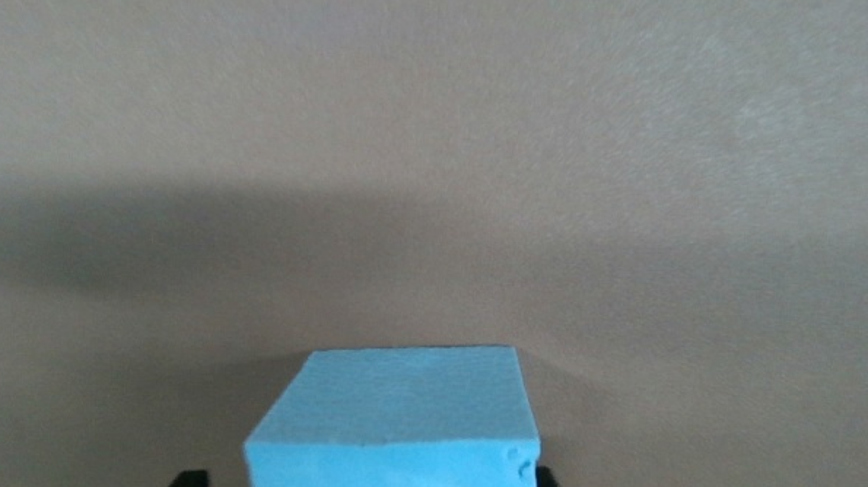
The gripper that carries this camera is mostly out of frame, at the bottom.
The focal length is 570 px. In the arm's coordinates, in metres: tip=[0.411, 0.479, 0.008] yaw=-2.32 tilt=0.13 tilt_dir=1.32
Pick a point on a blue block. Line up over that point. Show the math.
Blue block: at (393, 460)
Where the gripper would land: (367, 486)
Error right in the picture: about 0.014 m
Error up in the picture: about 0.032 m
Picture right, in the arm's axes = (cos(yaw), sin(yaw)) = (cos(-2.32), sin(-2.32)) = (-0.681, -0.732)
Picture up, in the arm's axes = (-sin(yaw), cos(yaw)) = (0.732, -0.681)
Move = error right * picture right + error up * picture up = 0.014 * (-0.681, -0.732) + 0.032 * (0.732, -0.681) = (0.014, -0.032) m
New position = tip + move = (0.411, 0.479) + (0.014, -0.032) = (0.425, 0.447) m
Length of the move = sqrt(0.014^2 + (-0.032)^2) = 0.035 m
Lined up to begin with (within 0.02 m)? 0.035 >= 0.02, so no
